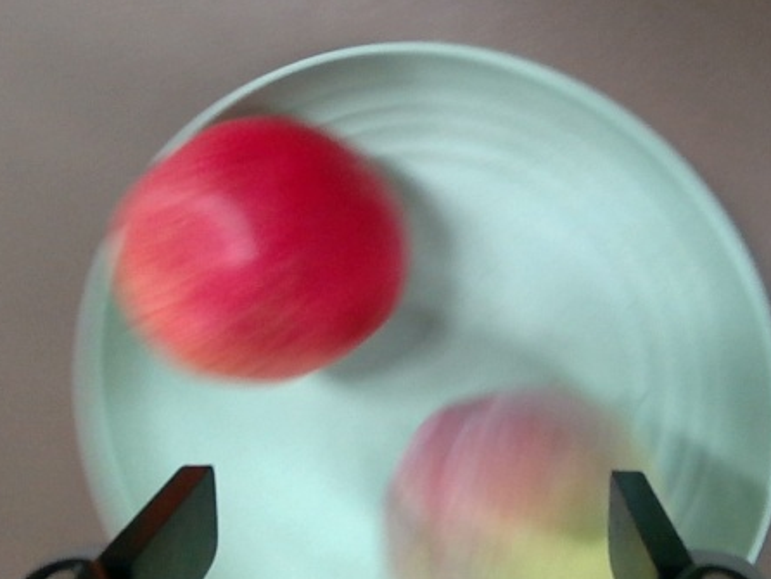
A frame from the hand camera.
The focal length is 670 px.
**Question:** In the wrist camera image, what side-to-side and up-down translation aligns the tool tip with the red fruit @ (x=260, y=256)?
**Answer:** To line the gripper up with the red fruit @ (x=260, y=256), it should move 4.0 centimetres to the left and 5.5 centimetres up.

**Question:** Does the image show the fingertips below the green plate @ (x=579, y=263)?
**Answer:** Yes.

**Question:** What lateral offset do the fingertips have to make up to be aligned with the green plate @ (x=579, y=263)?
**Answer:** Taken left-right from the claw, the green plate is located 5.0 centimetres to the right.

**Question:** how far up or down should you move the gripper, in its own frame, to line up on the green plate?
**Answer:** In the eye-in-hand camera, the up/down gap between the gripper's aim and the green plate is 4.5 centimetres up.

